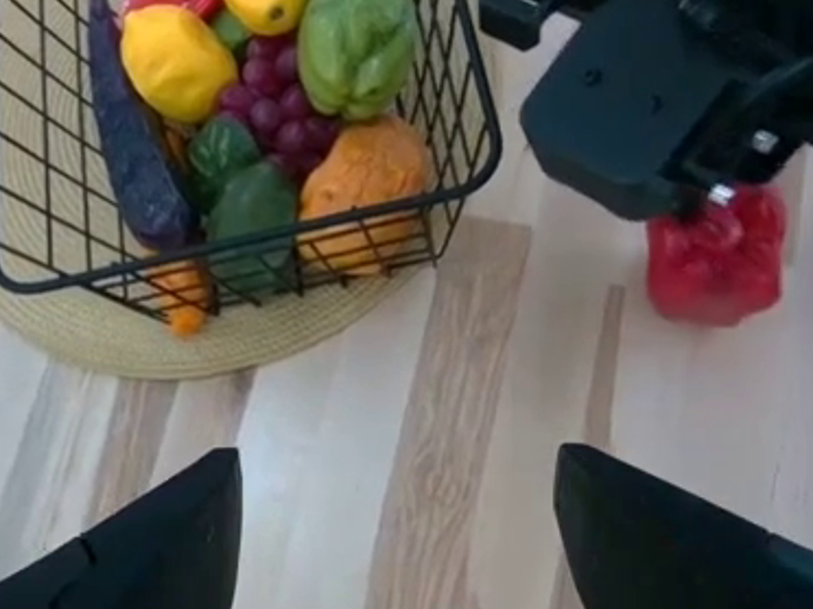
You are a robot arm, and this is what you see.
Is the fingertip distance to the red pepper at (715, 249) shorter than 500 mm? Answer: yes
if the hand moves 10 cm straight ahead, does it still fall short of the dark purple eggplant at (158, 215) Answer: yes
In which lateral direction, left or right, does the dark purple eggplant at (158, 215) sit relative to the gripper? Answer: left
